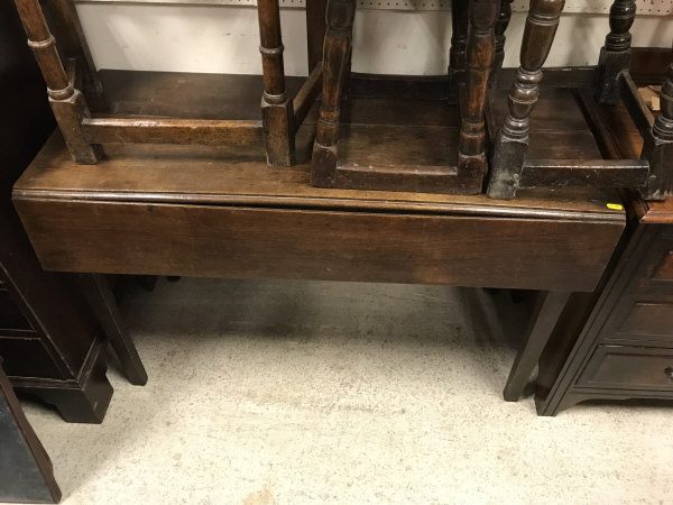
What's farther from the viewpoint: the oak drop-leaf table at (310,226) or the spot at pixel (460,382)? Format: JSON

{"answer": "spot at pixel (460,382)"}

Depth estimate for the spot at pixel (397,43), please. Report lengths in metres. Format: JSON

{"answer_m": 1.89}

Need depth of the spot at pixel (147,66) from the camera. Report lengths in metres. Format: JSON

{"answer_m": 1.96}

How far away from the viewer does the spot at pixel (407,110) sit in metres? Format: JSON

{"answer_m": 1.75}

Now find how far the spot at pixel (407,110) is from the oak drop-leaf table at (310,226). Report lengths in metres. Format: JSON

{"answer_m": 0.33}

